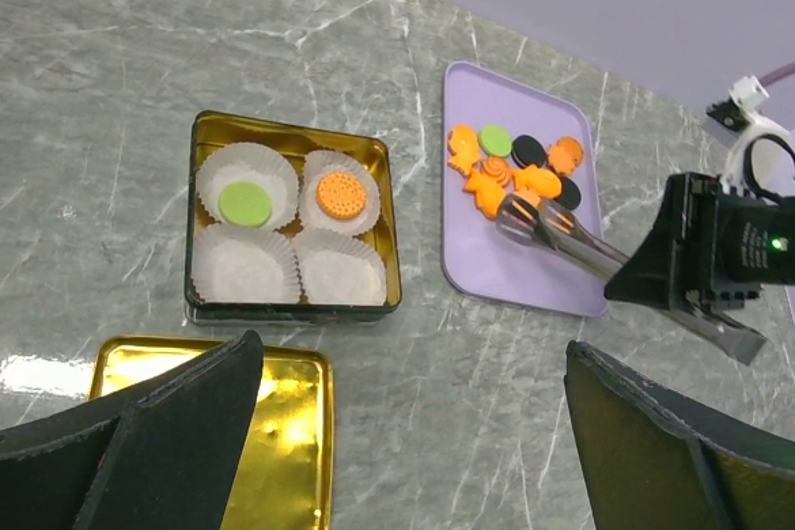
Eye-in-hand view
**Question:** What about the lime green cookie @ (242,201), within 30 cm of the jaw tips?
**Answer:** nope

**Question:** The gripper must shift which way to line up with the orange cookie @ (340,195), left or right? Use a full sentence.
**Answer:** To bring the tool in line with the orange cookie @ (340,195), nudge it left.

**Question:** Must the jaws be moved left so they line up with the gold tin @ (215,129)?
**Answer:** yep

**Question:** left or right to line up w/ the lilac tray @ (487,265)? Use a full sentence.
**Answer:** Relative to the end effector, the lilac tray @ (487,265) falls on the right.

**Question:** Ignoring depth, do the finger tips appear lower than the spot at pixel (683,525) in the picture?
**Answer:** Nope.

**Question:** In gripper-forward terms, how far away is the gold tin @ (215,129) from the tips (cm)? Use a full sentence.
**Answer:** Ignoring sideways offset, the gold tin @ (215,129) is ahead of the fingertips along the gripper's axis by 30.4 cm.

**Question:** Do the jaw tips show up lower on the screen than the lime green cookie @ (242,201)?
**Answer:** Yep.

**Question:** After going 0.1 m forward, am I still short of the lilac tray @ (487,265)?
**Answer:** yep

